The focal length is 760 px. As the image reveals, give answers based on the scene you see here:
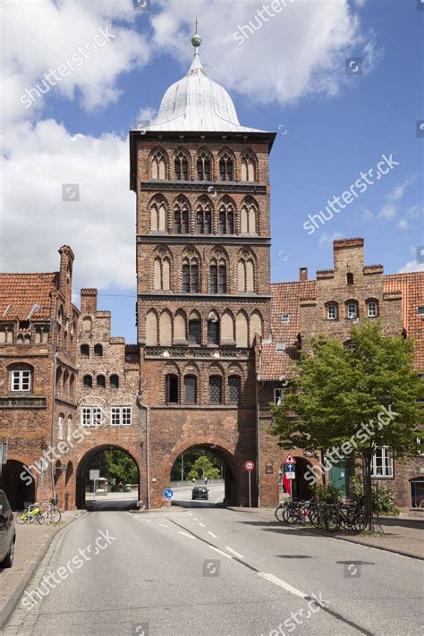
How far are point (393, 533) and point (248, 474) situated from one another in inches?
794

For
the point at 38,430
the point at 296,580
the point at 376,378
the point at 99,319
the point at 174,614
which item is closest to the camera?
the point at 174,614

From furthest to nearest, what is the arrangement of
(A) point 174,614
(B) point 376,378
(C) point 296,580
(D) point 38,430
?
(D) point 38,430
(B) point 376,378
(C) point 296,580
(A) point 174,614

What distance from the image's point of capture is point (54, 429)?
40.3m

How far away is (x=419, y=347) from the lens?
139ft

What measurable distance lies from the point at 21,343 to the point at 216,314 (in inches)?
487

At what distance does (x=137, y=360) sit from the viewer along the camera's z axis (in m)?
46.7

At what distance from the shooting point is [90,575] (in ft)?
48.4

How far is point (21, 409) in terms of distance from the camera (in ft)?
131

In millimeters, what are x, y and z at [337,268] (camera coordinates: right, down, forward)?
(7231, -2831, 43906)

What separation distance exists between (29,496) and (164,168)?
866 inches

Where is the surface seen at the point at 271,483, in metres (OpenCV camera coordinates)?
(3.42, 9.50, 43.81)

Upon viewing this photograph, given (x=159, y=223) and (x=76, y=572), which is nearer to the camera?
(x=76, y=572)

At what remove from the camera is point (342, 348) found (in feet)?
92.5

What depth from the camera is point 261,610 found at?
1041cm

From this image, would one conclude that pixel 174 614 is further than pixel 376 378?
No

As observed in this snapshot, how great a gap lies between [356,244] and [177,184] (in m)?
12.4

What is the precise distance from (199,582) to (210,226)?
36.8 metres

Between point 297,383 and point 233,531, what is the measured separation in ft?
25.1

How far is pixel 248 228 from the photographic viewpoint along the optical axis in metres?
48.8

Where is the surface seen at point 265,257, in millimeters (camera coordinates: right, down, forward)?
(3361, -3841, 48188)

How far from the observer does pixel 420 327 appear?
43.9m

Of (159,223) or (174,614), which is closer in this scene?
(174,614)
